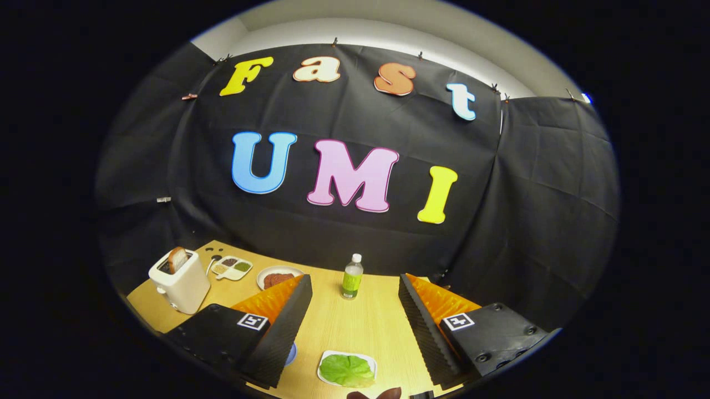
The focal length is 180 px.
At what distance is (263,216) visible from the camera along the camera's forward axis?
0.756 metres

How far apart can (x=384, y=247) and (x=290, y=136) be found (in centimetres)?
70.9

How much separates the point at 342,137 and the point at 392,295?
2.509 ft

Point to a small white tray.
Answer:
[328,356]

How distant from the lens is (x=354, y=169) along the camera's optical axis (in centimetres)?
73.3

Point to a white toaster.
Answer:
[180,282]

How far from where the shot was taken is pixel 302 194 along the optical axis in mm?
743

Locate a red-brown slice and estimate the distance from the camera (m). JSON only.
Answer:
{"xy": [277, 278], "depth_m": 0.590}

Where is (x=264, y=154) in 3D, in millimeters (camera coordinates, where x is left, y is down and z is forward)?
(424, -264, 696)

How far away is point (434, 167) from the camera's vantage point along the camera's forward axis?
752 mm

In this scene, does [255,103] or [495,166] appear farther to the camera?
[495,166]

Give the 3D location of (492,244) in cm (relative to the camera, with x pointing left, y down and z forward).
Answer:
(-66.9, 21.6, 72.0)

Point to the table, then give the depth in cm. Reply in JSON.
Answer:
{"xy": [355, 327], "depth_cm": 44.2}

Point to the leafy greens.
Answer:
[347, 370]

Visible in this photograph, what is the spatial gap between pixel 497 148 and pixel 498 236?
1.784 feet

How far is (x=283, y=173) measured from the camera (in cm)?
71.9

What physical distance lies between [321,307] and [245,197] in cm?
64.1

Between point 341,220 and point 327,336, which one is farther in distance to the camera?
point 341,220

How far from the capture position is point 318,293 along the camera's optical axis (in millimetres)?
589

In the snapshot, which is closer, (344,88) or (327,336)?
(327,336)

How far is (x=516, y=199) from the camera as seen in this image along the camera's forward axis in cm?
63.0

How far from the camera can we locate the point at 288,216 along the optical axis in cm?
76.2

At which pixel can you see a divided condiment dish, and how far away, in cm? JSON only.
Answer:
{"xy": [233, 268], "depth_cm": 58.1}
